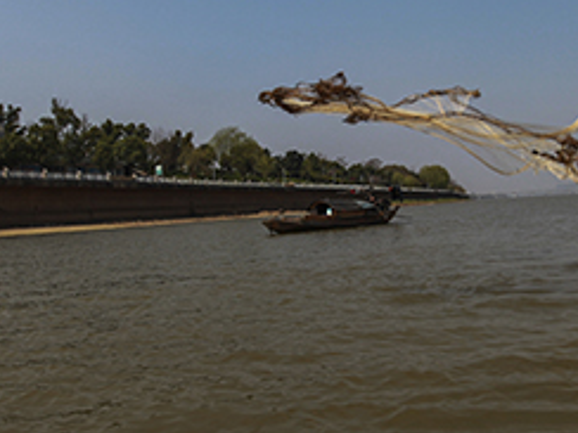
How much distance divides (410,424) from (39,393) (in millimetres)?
3727

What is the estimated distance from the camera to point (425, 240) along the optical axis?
2733cm

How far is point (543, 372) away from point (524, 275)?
24.7 ft

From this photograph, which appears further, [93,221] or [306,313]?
[93,221]

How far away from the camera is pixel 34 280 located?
17.3 m

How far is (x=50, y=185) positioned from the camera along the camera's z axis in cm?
5685

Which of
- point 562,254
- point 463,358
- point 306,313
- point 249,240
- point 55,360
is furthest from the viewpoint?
point 249,240

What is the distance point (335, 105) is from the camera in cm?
934

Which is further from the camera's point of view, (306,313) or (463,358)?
(306,313)

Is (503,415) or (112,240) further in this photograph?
(112,240)

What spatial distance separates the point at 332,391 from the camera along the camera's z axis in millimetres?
5644

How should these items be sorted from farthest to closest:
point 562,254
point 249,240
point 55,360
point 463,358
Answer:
point 249,240 > point 562,254 > point 55,360 > point 463,358

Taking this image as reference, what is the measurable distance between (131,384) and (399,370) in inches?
106

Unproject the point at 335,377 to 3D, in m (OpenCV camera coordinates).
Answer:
(0.46, 1.59, 6.10)

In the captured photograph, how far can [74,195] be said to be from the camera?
5878 cm

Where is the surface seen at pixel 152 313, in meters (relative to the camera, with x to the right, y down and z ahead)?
(-2.28, 1.68, 10.85)

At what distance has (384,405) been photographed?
515 cm

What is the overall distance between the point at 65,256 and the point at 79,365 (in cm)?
2024

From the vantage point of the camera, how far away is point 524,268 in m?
14.1

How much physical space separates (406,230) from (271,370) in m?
31.1

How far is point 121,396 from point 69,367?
1521mm

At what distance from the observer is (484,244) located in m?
22.3

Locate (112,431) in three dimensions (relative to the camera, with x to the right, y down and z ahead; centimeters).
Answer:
(-139, 173, 507)
